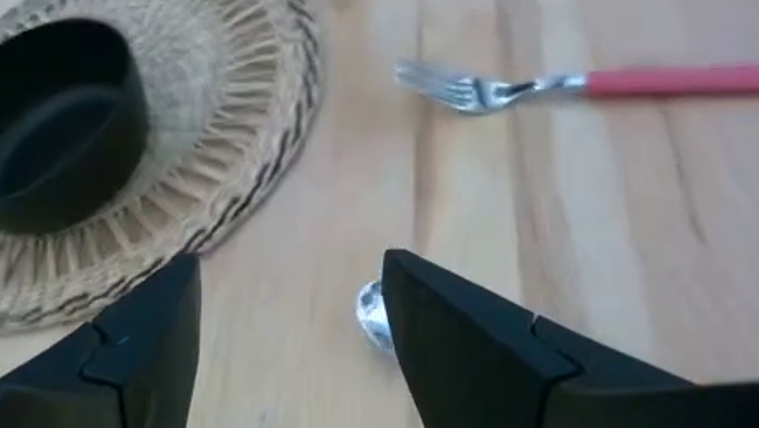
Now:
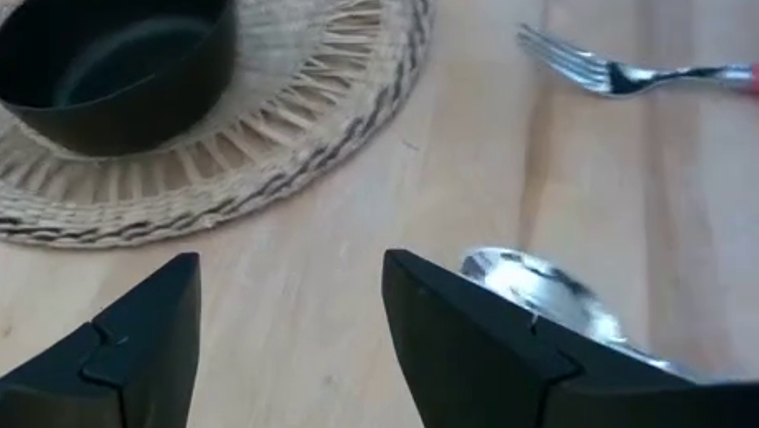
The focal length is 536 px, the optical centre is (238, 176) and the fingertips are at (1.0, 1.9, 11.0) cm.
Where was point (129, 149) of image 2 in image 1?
[61, 224]
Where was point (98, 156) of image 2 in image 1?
[32, 234]
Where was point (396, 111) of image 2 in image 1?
[298, 152]
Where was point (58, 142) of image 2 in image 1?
out of view
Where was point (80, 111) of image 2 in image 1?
[11, 200]
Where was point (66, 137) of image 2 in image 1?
[1, 221]
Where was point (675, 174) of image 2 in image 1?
[537, 177]
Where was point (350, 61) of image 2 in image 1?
[254, 109]
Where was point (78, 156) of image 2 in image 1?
[14, 236]
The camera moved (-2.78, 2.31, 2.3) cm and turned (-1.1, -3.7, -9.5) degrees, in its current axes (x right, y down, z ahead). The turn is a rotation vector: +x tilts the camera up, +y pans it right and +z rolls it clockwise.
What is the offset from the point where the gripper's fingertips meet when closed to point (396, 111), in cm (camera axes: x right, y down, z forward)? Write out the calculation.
Match in image 1: (298, 152)
Lens distortion: small
Without the rotation = (298, 152) rotated by (1.1, 3.7, 9.5) degrees = (337, 155)
Shift in x = 337 − 396 = -59 px
Pixels from centre = 337 − 238 = 99 px
Depth = (focal length × move right − pixels from centre × move ahead) ÷ shift = (536 × (-2.78) − 99 × 2.3) ÷ (-59) = (-1490.08 − 227.7) ÷ (-59) = -1717.78 ÷ (-59) = 29.1 cm
Right of the camera = (x − centre x) × depth ÷ focal length = (396 − 238) × 29.1 ÷ 536 = 8.6 cm
Down from the camera = (y − centre y) × depth ÷ focal length = (111 − 176) × 29.1 ÷ 536 = -3.5 cm
From the fingertips = (right, down, depth) − fingertips = (8.6, -3.5, 29.1) − (1.0, 1.9, 11.0) = (7.6, -5.4, 18.1) cm
Would closing now pinch that exact spot? no
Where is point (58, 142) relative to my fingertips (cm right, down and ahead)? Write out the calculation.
Match in image 1: out of view, so can't triangulate
Estimated depth ≈ 30.5 cm
Right of the camera = (x − centre x) × depth ÷ focal length = (58 − 238) × 30.5 ÷ 536 = -10.2 cm
Down from the camera = (y − centre y) × depth ÷ focal length = (142 − 176) × 30.5 ÷ 536 = -1.9 cm
From the fingertips = (right, down, depth) − fingertips = (-10.2, -1.9, 30.5) − (1.0, 1.9, 11.0) = (-11.2, -3.8, 19.5) cm
Would closing now pinch that exact spot? no
